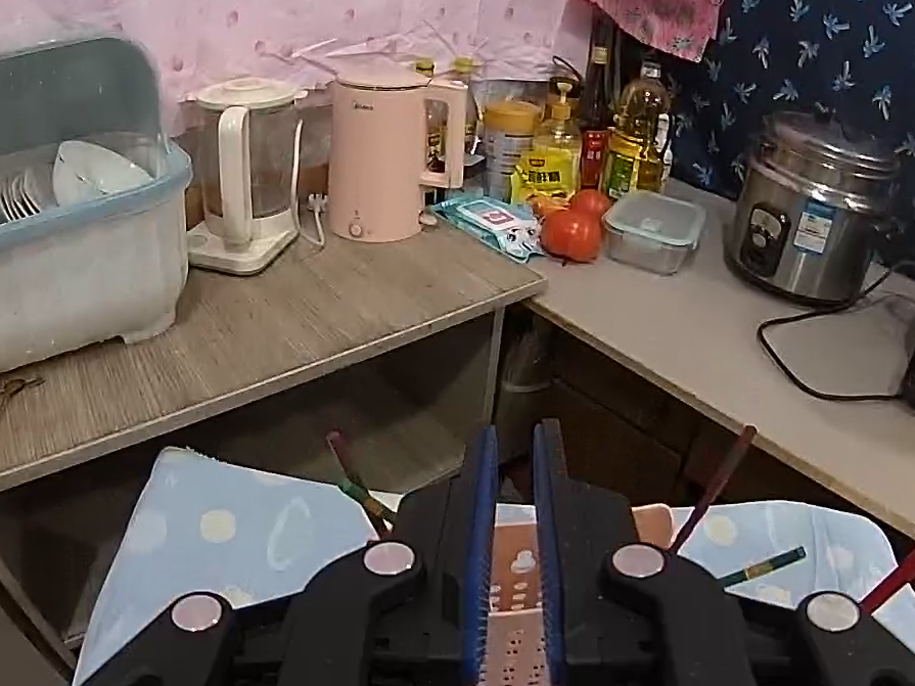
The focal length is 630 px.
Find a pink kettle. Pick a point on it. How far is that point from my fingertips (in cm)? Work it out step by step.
Where the fingertips would meet: at (513, 437), depth ≈ 13.1 cm
Pink kettle: at (381, 163), depth ≈ 83.9 cm
Forward = object depth - fingertip depth = 83.9 - 13.1 = 70.8 cm
Right of the fingertips ≈ -18.1 cm
Down from the fingertips ≈ -18.6 cm
Distance = √(forward² + right² + down²) = √(70.8² + (-18.1)² + (-18.6)²) = 75.4 cm
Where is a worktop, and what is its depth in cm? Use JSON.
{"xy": [310, 326], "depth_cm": 68.1}
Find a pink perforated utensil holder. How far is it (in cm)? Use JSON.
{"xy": [514, 623], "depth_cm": 31.7}
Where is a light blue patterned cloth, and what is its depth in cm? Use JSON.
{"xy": [208, 531], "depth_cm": 46.6}
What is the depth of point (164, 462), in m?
0.52
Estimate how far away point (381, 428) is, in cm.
103.4
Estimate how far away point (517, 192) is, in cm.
104.8
